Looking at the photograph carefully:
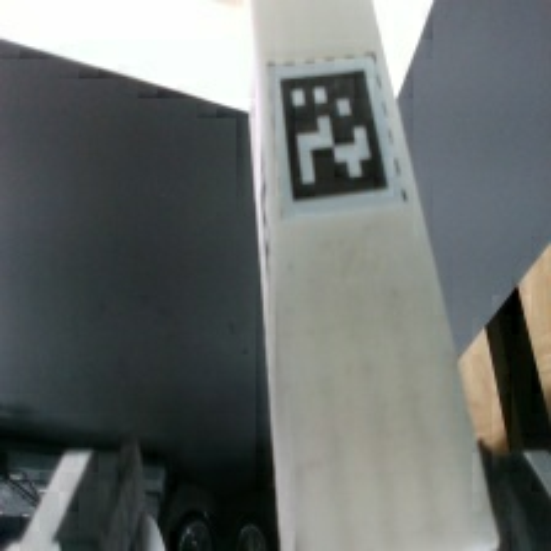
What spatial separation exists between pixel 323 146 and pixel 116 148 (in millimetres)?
167

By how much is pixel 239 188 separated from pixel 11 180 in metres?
0.130

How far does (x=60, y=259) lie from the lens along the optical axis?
0.259 meters

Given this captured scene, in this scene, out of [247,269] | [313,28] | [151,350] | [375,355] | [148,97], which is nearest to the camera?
[375,355]

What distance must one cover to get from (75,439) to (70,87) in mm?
286

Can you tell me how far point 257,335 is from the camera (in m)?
0.311

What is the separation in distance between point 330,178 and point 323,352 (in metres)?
0.021

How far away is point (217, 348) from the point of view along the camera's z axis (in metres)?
0.320

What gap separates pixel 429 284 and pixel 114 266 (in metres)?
0.239

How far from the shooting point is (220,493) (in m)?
0.500

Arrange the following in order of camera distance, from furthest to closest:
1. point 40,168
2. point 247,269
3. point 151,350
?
point 151,350 > point 247,269 > point 40,168

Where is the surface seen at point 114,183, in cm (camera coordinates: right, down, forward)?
(-9.5, -2.9, 22.5)

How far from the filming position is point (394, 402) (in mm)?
62

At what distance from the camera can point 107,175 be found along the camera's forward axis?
0.222m

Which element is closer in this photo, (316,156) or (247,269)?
(316,156)

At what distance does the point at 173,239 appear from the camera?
0.251 metres

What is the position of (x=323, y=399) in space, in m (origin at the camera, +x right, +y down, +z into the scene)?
(0.007, 0.011, 0.061)

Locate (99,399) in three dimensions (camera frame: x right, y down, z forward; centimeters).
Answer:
(-16.8, 6.7, 36.4)

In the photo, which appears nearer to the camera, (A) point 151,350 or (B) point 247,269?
(B) point 247,269

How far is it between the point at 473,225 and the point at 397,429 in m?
0.222

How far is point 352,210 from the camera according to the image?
73 mm

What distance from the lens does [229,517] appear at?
18.99 inches
